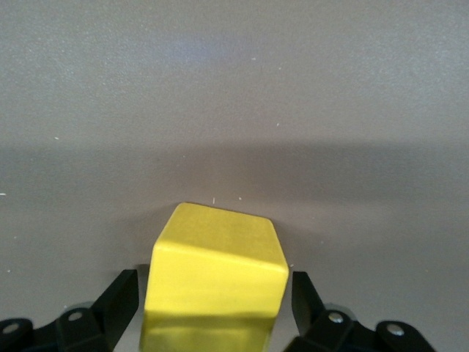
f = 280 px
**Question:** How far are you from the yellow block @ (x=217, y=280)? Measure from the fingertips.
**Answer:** approximately 6.7 centimeters

